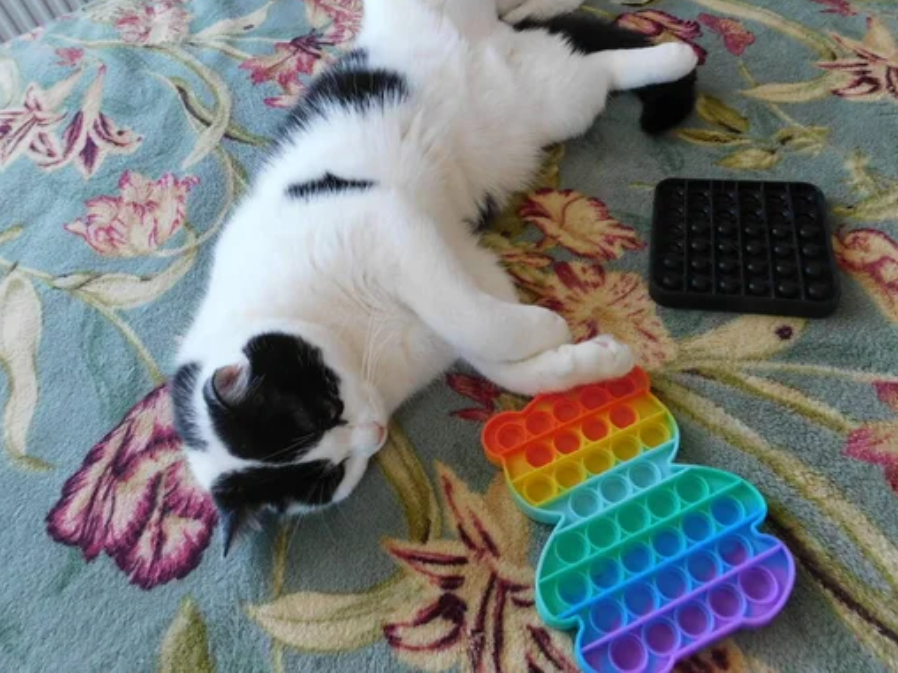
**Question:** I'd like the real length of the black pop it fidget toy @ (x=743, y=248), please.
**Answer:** Roughly 11.9 cm.

